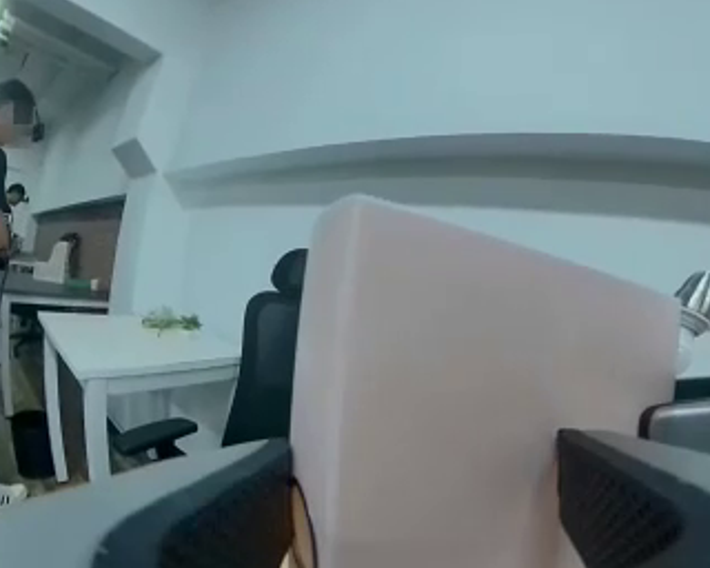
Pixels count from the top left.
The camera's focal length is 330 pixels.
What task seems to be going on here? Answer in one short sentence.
A gripper seems to be holding or moving a pale pink, slab-like object.
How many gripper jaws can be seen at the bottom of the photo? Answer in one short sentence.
There are two gripper jaws.
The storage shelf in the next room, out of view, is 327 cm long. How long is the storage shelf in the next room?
327 cm long
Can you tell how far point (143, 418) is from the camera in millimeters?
1645 mm
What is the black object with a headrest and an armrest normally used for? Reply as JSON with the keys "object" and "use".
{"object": "office chair", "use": "sitting on, usually at a desk"}
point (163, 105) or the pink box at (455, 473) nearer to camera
the pink box at (455, 473)
